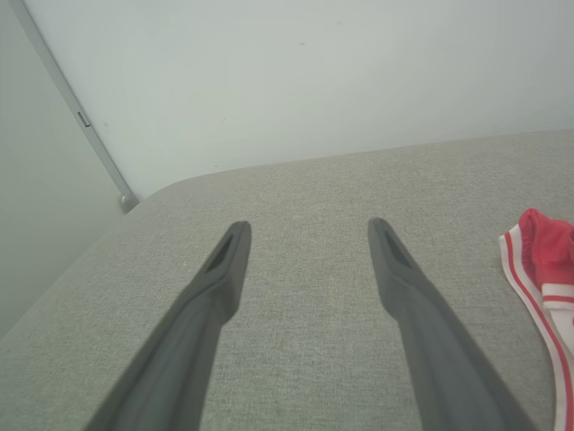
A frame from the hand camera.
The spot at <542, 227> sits 17.9 cm from the camera.
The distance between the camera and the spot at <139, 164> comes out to 83.0 cm.
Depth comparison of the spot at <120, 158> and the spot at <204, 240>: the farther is the spot at <120, 158>.
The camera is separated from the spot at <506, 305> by 18.8 cm.
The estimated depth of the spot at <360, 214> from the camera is 31.3 cm.
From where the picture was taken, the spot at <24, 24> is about 62.9 cm away.
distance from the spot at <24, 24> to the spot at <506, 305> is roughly 94.4 cm
